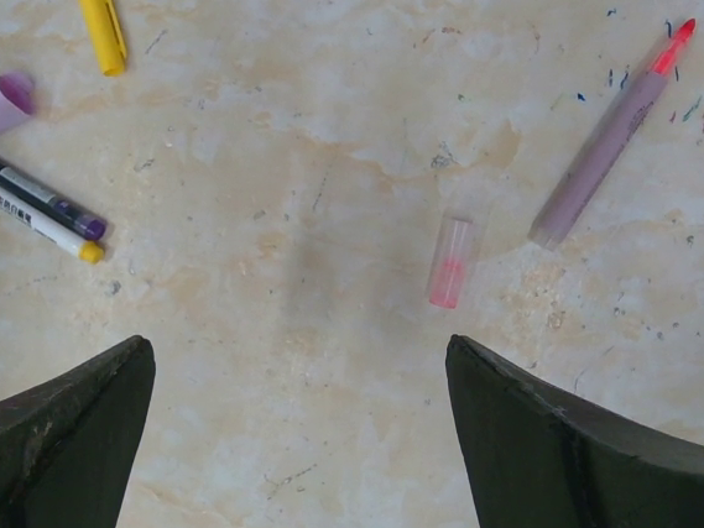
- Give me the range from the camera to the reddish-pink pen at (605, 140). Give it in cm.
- 22.9 cm
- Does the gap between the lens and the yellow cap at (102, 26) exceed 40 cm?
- no
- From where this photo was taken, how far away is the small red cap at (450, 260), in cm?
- 24.5 cm
